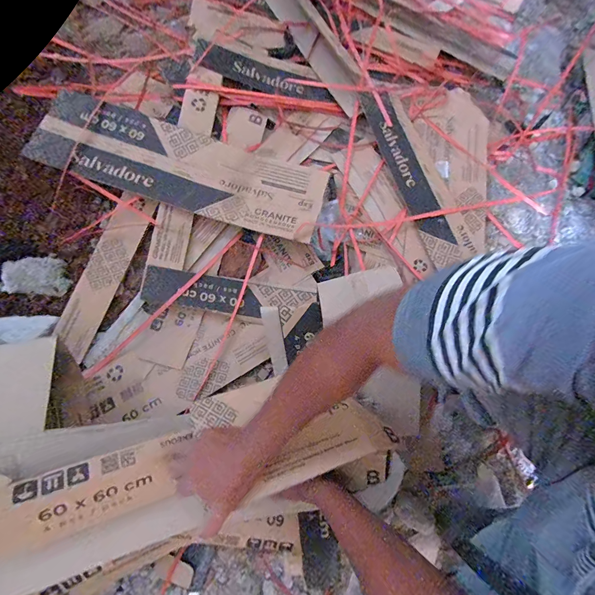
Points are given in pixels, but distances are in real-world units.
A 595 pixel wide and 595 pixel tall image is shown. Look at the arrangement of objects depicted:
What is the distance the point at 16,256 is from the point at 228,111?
51.8cm

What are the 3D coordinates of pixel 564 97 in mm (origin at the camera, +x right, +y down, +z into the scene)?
(669, -501, 800)

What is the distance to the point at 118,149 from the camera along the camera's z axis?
2.129 ft

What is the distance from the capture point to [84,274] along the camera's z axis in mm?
643

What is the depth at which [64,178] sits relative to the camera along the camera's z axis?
653mm

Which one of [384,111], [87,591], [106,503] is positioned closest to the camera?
[106,503]

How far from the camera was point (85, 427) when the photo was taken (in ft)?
1.645

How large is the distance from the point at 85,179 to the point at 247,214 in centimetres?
32.7

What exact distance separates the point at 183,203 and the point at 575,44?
1.132 m

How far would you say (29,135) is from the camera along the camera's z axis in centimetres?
63.3

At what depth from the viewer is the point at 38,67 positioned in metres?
0.688

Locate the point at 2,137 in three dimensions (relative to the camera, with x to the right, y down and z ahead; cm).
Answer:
(-55.8, -30.3, 60.4)

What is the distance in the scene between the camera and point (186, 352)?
2.133 feet

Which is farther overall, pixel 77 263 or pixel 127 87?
pixel 127 87

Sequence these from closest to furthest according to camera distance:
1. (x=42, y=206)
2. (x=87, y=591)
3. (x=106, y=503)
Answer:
(x=106, y=503)
(x=87, y=591)
(x=42, y=206)

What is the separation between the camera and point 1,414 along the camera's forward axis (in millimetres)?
443

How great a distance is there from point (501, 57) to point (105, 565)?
1.337m

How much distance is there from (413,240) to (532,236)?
0.273 metres

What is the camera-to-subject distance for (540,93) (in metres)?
0.804

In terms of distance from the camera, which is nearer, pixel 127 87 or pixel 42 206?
pixel 42 206

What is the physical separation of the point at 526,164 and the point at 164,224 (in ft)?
2.742

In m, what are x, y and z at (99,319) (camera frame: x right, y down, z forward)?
(-0.405, 0.045, 0.653)
